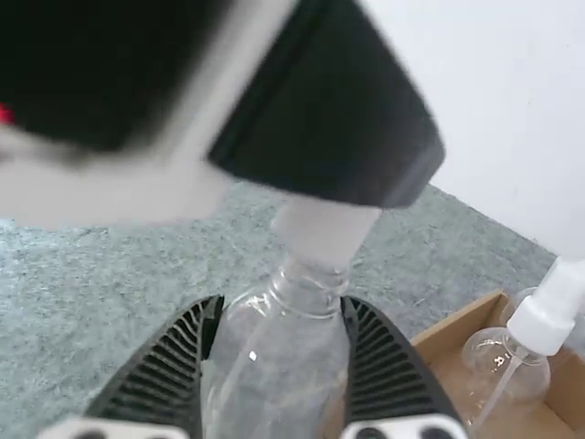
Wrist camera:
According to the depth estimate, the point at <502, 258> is 43 centimeters from the camera.
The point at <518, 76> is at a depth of 40 centimeters.
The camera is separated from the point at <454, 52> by 44 centimeters.
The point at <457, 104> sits 46 centimeters from the camera.
